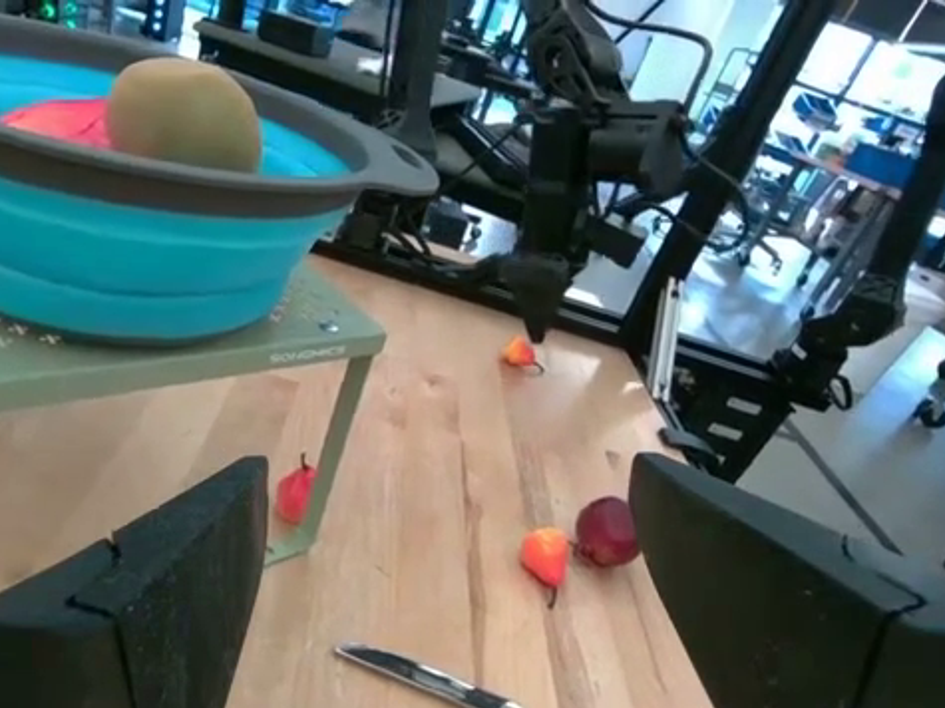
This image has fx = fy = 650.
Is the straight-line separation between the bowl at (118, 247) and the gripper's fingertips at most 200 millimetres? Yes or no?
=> yes
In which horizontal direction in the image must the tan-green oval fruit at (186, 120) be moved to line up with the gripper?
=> right
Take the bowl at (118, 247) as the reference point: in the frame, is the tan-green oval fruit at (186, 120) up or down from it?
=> up
